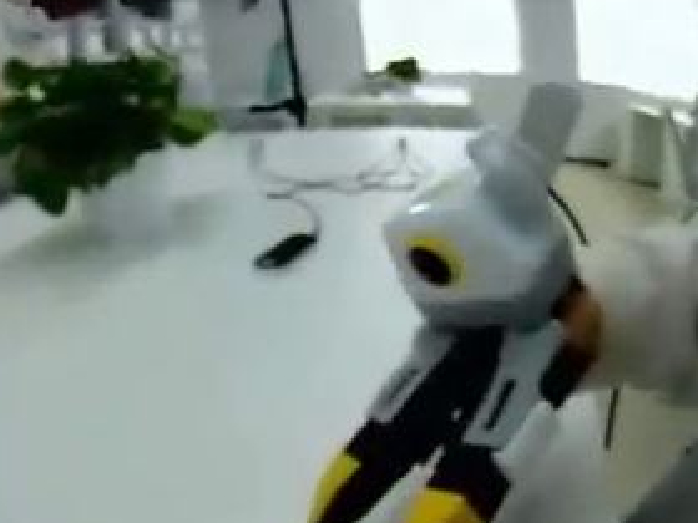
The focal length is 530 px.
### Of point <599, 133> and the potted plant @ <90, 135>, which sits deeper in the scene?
point <599, 133>

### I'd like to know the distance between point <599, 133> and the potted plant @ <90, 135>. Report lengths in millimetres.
about 5423 millimetres

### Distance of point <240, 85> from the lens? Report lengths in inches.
about 200.2 inches

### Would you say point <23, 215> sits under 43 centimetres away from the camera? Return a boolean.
false

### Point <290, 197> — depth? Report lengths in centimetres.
about 93.9 centimetres

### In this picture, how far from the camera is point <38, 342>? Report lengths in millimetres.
about 454 millimetres

